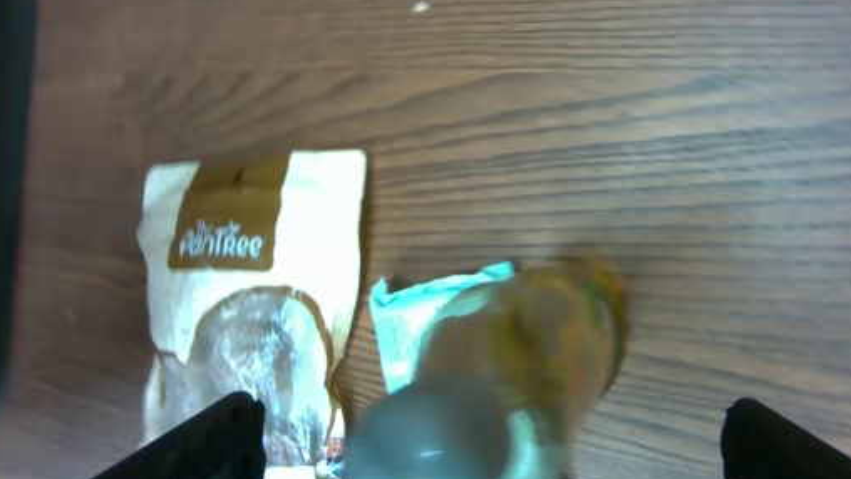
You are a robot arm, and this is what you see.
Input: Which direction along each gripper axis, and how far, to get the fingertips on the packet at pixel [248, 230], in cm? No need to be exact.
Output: Left: 14 centimeters; down: 5 centimeters; forward: 18 centimeters
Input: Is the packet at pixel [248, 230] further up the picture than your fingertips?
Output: Yes
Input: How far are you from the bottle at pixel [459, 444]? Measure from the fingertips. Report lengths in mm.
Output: 14 millimeters
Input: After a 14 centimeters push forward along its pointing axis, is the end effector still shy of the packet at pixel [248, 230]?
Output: Yes
